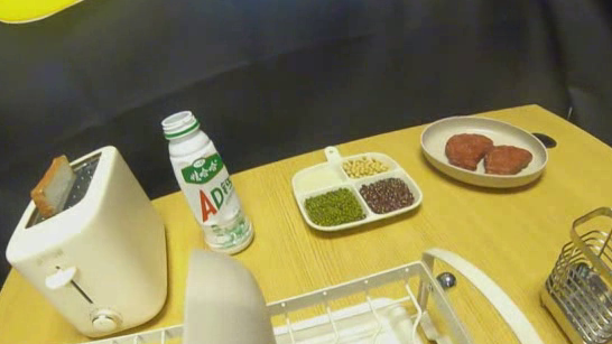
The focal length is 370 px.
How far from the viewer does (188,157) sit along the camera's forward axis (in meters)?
0.374

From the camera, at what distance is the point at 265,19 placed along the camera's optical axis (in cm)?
64.8

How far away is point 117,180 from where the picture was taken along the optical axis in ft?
1.278

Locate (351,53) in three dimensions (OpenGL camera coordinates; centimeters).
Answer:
(10.3, 28.9, -73.4)

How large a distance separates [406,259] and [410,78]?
1.845 ft

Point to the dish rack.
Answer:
(457,342)

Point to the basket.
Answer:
(599, 294)

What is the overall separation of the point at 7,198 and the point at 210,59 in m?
0.522

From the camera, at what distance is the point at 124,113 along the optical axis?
62.2 cm

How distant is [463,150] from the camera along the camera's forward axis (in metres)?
0.553

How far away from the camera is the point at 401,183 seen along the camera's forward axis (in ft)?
1.664

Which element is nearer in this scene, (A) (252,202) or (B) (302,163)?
(A) (252,202)

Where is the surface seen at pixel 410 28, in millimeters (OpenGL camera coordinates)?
(245, 380, -748)

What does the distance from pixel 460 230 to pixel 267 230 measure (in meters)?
0.252

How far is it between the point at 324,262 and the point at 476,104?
71.0cm

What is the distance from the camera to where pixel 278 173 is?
635 mm

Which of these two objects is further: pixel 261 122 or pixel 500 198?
pixel 261 122

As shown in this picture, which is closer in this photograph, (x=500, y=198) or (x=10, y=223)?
(x=500, y=198)

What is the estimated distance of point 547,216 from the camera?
1.366 ft
